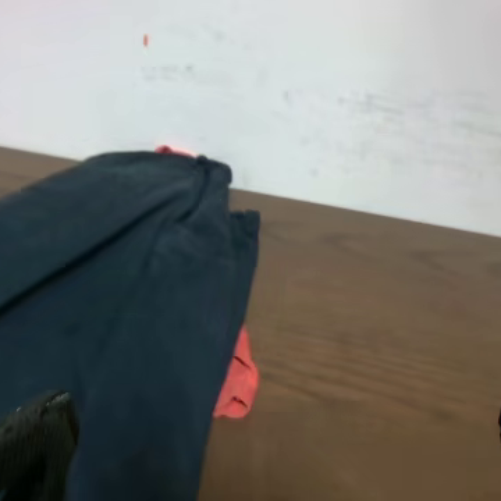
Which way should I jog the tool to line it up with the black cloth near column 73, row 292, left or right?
left
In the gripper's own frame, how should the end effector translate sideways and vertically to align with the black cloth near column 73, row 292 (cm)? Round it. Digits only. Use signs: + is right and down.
(-15, 9)
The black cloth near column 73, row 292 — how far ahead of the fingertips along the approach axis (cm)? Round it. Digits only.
20
